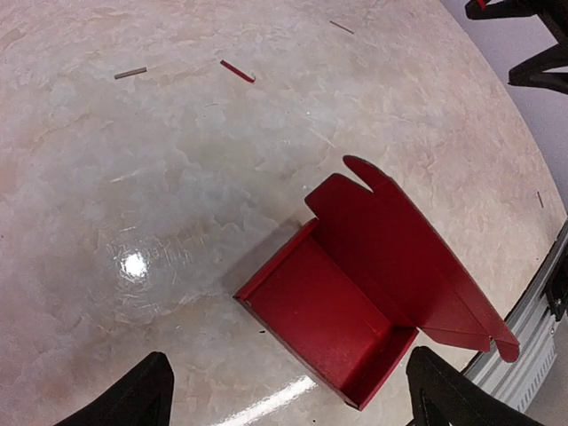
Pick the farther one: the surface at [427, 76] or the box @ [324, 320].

The surface at [427, 76].

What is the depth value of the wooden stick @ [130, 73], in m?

Approx. 0.240 m.

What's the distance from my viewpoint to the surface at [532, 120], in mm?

Approx. 510 mm.

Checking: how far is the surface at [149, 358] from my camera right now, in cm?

Approx. 8.5 cm.

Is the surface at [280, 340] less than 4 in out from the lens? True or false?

False.

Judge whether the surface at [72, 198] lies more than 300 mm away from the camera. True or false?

False.

